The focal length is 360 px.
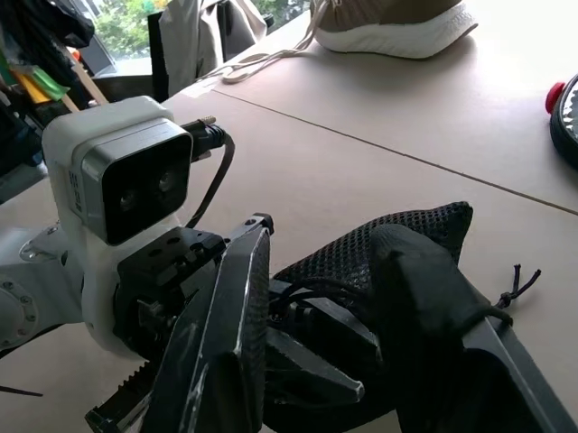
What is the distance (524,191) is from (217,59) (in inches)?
28.83

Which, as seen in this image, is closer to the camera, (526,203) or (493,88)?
(526,203)

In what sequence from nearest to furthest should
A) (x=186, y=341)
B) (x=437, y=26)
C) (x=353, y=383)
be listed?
1. (x=186, y=341)
2. (x=353, y=383)
3. (x=437, y=26)

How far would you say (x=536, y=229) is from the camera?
0.22 metres

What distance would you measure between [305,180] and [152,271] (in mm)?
208

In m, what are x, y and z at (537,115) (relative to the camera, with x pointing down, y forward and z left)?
(-0.083, 0.287, -0.205)

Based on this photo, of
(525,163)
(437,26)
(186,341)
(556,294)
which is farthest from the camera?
(437,26)

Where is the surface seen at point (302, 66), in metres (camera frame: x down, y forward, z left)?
(-0.218, 0.513, -0.024)

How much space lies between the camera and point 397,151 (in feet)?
1.03

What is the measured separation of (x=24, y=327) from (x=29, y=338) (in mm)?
11

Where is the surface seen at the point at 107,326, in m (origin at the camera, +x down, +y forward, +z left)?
(0.049, 0.160, 0.080)

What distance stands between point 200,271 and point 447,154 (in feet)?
0.77

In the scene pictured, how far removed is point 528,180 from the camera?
9.79 inches

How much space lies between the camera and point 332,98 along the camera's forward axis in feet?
1.36

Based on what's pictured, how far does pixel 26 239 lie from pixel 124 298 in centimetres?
9.0

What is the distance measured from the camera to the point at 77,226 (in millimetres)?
144

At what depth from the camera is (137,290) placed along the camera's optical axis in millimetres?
142

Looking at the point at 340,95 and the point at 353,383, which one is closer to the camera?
the point at 353,383

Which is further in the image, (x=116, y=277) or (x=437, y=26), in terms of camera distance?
(x=437, y=26)

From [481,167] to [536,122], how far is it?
65 millimetres

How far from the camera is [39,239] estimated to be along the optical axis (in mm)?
188

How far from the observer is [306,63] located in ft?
1.68

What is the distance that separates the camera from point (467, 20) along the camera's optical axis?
1.188 feet
